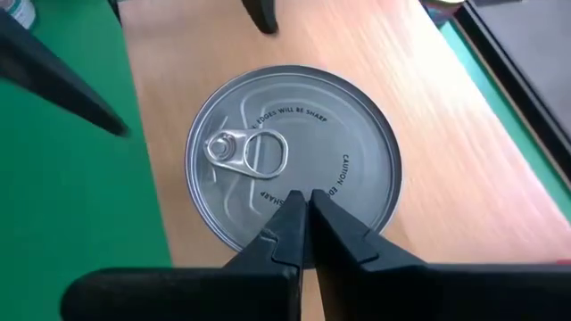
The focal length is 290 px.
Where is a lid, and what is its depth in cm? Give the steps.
Pixel: (292, 133)
Opposite edges: (187, 168), (394, 138)
Span in pixels = sqrt((394 - 187)**2 + (168 - 138)**2) = 209 px
Physical span ~ 8.3 cm
Distance from the camera = focal length * physical span / span in pixels = 290 * 8.3 / 209 = 11.5 cm
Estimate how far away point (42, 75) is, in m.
0.10
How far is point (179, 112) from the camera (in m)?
0.13
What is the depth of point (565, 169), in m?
0.32
